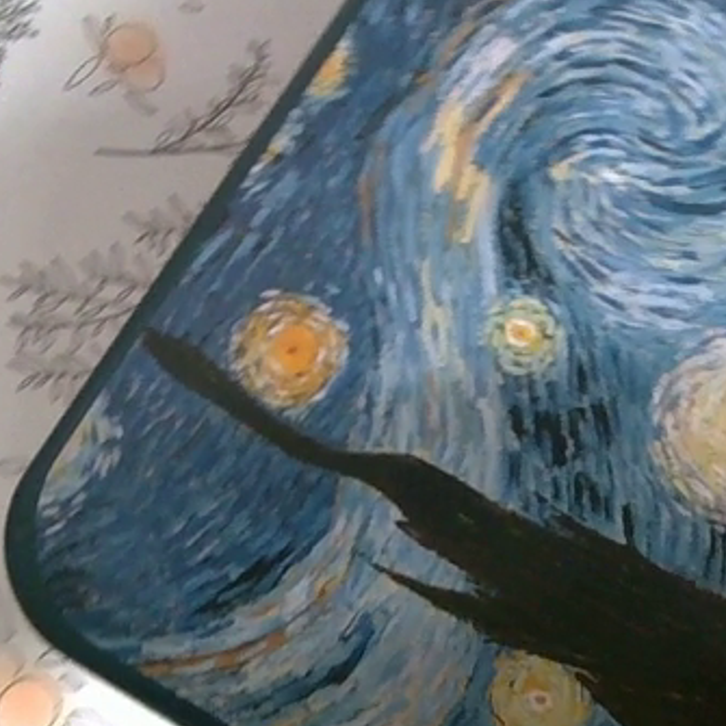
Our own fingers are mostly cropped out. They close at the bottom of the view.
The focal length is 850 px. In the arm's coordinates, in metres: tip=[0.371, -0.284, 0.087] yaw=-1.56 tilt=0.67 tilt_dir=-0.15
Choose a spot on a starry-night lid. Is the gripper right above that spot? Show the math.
Starry-night lid: at (558, 391)
Spot straight below the gripper: (337, 717)
Gap right in the picture: about 0.025 m
Gap up in the picture: about 0.036 m
Picture right, in the arm's axes = (cos(yaw), sin(yaw)) = (cos(-1.56), sin(-1.56)) = (0.011, -1.000)
Picture up, in the arm's axes = (-sin(yaw), cos(yaw)) = (1.000, 0.011)
Move = gap right * picture right + gap up * picture up = 0.025 * (0.011, -1.000) + 0.036 * (1.000, 0.011) = (0.036, -0.025) m
New position = tip + move = (0.371, -0.284) + (0.036, -0.025) = (0.407, -0.309) m
Distance to move = sqrt(0.036^2 + (-0.025)^2) = 0.044 m
Lined up (within 0.02 m)? 0.044 >= 0.02, so no
